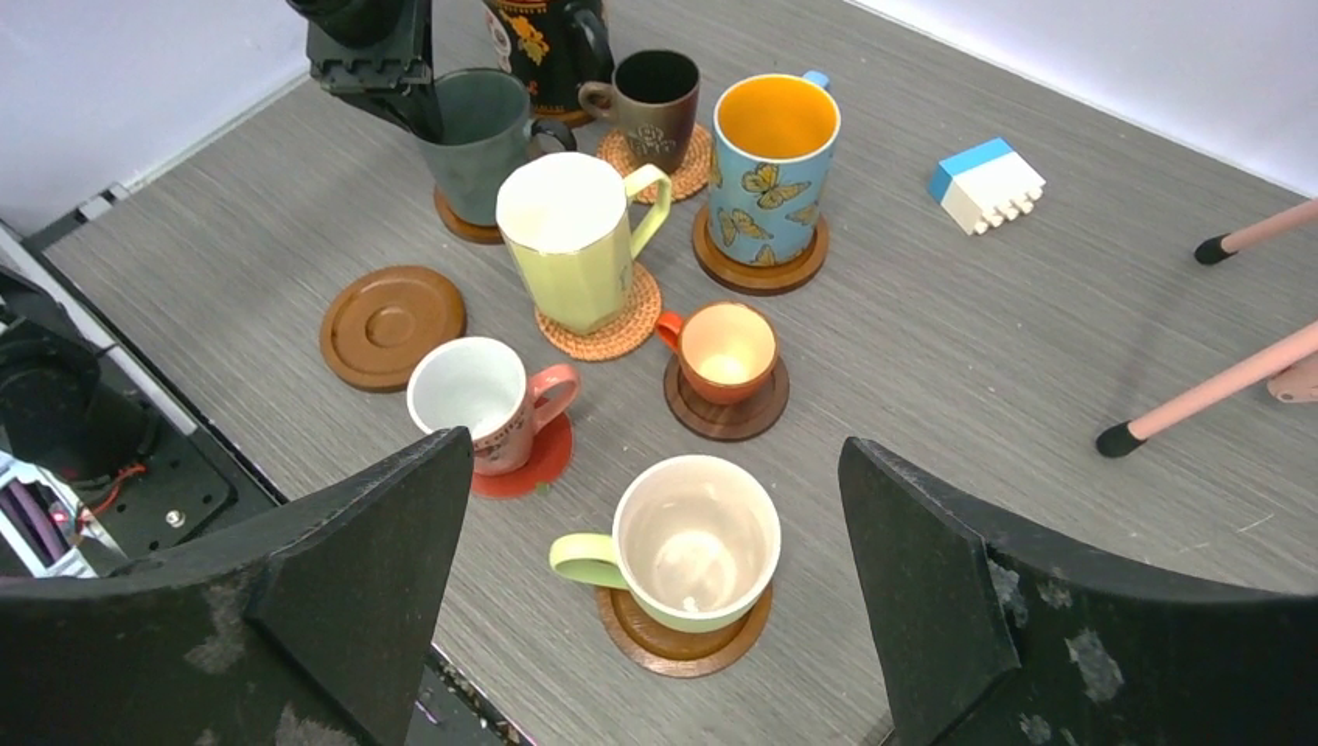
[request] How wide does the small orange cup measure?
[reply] 6.5 cm or so.
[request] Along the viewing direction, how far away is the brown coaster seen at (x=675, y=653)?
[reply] About 39.6 cm from the camera.
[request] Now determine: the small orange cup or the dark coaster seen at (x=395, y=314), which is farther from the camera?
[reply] The dark coaster.
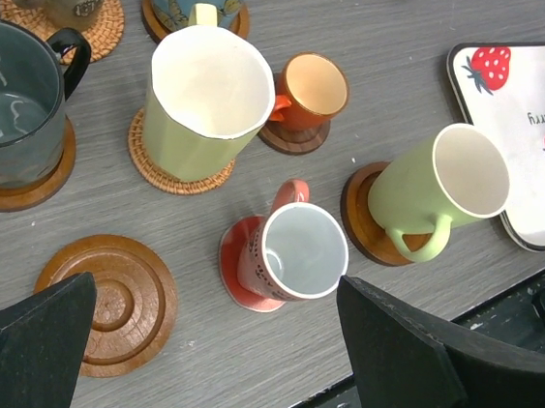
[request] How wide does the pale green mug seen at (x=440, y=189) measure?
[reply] 7.3 cm or so.
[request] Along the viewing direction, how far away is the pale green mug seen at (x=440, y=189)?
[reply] About 31.9 cm from the camera.
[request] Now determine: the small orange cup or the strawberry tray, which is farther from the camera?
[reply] The strawberry tray.
